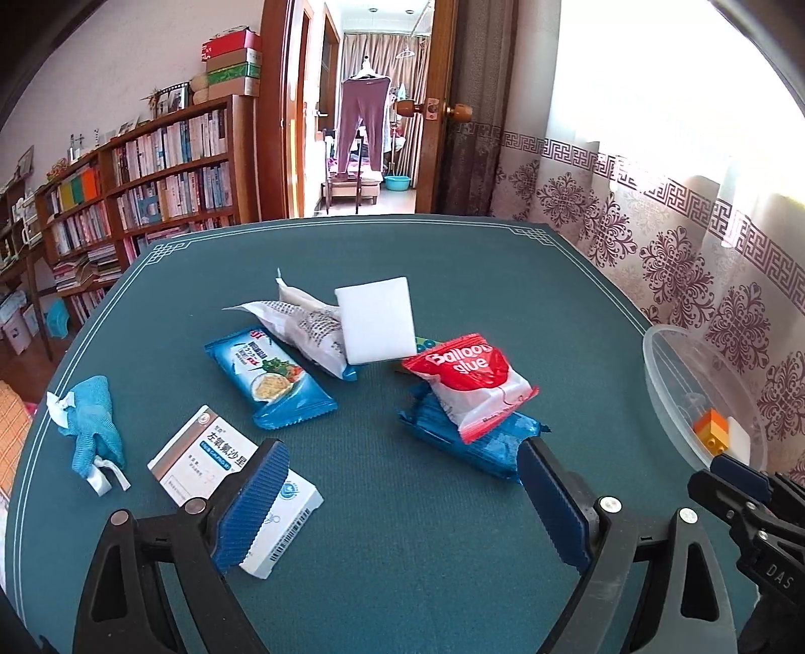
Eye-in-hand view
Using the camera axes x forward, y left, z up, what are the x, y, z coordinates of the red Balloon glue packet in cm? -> (16.9, -4.0, -1.8)
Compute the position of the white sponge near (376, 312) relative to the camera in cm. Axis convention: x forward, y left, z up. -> (18.9, 1.8, 2.6)
